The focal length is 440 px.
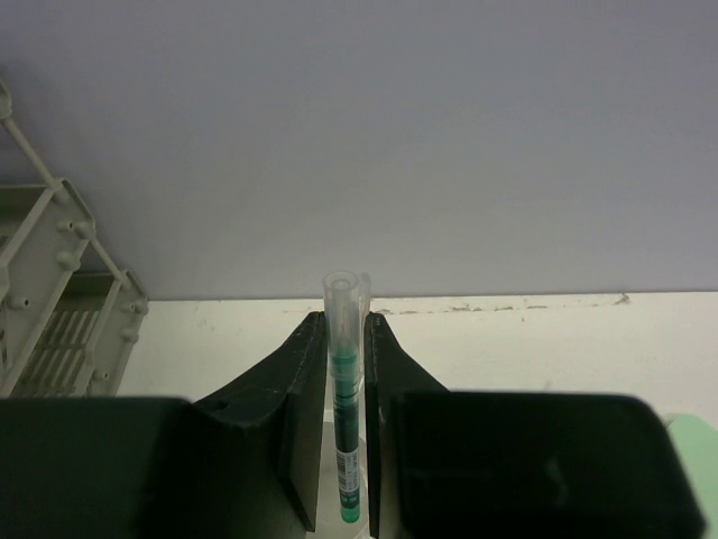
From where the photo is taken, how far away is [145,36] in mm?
239

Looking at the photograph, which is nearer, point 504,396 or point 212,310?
point 504,396

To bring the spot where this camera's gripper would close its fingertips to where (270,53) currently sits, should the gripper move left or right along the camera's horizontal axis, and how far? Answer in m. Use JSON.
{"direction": "left", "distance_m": 0.046}

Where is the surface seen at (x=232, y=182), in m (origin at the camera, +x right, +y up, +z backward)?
(-0.094, 0.067, -0.317)

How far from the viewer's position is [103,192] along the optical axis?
0.322m

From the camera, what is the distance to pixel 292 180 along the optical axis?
0.316 meters

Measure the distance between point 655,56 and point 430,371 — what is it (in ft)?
0.869

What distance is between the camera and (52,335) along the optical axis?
1.280ft

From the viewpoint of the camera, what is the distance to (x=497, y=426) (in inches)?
1.29

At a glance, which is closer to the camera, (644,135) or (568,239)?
(644,135)

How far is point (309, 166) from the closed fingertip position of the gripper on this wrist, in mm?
185

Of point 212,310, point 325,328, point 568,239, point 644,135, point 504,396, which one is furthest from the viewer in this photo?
point 212,310

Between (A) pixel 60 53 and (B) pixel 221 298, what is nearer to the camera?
(A) pixel 60 53

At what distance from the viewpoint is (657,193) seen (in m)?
0.330

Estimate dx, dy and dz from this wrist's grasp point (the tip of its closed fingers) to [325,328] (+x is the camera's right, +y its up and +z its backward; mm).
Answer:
(-5, 0, 13)

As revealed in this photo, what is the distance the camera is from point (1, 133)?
26.8cm

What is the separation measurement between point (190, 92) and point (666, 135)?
0.311m

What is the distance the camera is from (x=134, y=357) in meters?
0.382

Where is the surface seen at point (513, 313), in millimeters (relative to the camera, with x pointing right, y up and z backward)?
(140, -36, -406)

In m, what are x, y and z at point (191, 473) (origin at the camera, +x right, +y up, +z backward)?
(-0.017, -0.019, -0.043)

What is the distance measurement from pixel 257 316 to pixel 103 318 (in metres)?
0.125

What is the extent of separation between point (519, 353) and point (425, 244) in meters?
0.127

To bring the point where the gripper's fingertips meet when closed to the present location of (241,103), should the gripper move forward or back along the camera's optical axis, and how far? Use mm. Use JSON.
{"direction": "forward", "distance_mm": 121}

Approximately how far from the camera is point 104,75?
255 mm

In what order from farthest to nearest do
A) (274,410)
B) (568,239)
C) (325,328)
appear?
(568,239)
(325,328)
(274,410)

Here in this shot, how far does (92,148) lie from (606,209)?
0.378 metres

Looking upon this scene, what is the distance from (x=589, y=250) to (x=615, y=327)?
78 millimetres
